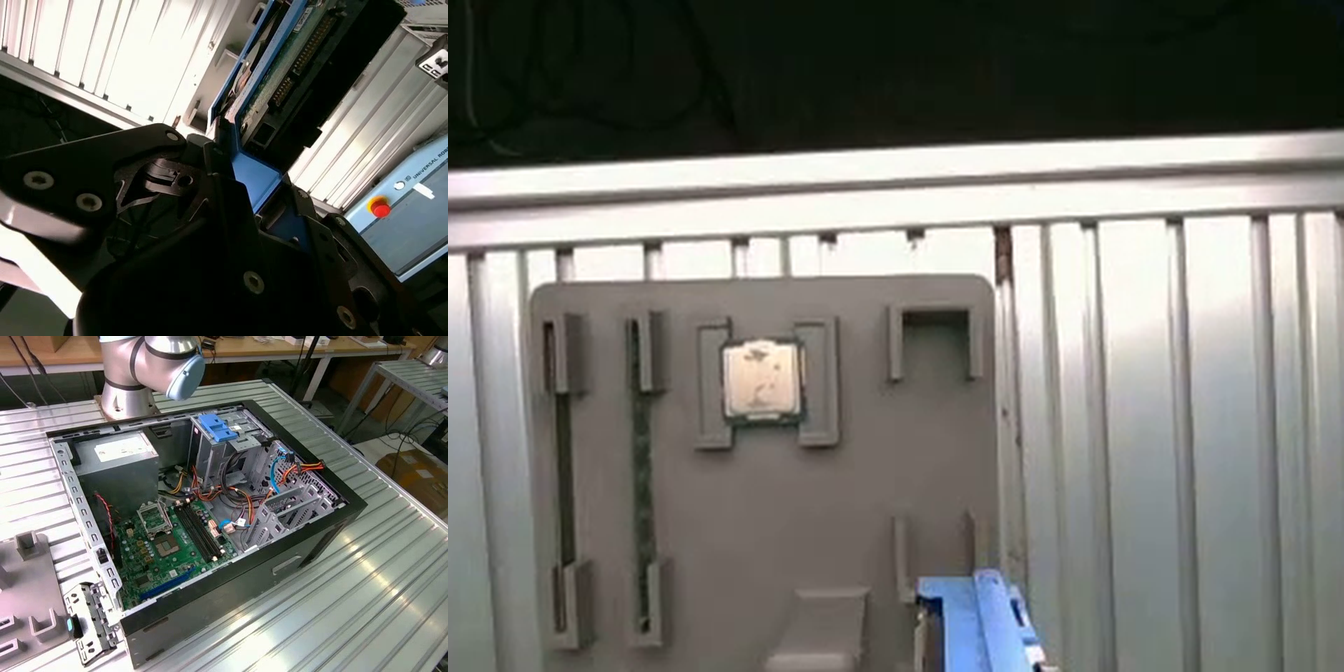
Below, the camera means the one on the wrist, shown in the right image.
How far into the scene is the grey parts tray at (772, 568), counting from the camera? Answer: I'd estimate 44.3 centimeters.
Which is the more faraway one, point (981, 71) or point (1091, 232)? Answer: Point (981, 71).
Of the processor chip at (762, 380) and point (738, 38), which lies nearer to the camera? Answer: The processor chip at (762, 380) is in front.
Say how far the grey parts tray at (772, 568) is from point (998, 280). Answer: ~16.7 centimeters
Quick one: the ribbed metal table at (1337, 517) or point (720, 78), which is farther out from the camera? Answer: Point (720, 78) is further.
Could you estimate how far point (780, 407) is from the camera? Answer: Point (780, 407) sits about 43.5 centimeters away.
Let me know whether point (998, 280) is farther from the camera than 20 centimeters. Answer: yes
